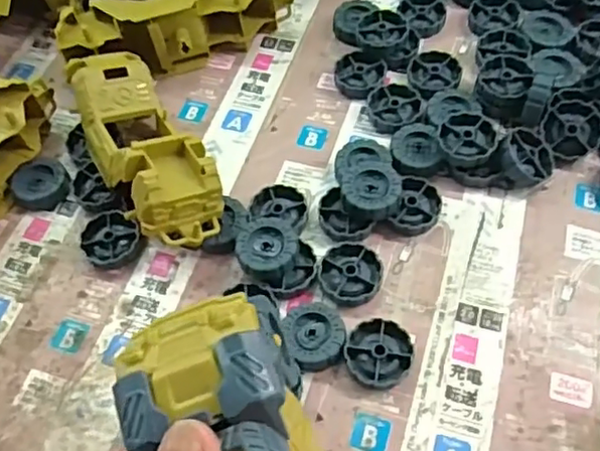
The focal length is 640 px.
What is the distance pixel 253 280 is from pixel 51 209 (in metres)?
0.161

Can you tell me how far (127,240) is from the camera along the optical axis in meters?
0.417

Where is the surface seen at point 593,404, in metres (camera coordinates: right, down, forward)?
(0.165, 0.100, 0.357)

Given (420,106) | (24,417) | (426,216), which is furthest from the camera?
(420,106)

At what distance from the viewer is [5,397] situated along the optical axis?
37.7cm

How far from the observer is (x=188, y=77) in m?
0.502

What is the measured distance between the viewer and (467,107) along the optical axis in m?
0.448

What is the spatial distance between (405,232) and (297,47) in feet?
0.636

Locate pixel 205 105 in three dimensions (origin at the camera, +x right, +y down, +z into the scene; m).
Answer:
(-0.072, -0.092, 0.487)

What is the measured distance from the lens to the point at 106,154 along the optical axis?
0.413m

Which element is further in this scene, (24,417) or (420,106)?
(420,106)

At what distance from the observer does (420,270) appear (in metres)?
0.401

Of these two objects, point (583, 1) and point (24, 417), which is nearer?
point (24, 417)

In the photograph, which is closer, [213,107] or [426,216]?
[426,216]

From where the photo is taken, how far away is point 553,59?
468 mm

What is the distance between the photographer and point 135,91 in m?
0.443

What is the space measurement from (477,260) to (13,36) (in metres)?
0.426

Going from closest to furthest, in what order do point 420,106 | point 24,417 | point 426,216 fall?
point 24,417 → point 426,216 → point 420,106

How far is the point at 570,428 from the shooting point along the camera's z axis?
35.1 cm

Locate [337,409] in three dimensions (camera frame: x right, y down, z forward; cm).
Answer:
(2.1, 10.4, 36.0)

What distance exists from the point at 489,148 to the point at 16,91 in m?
0.326

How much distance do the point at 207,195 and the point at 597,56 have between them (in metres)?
0.308

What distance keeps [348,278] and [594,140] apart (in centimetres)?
19.3
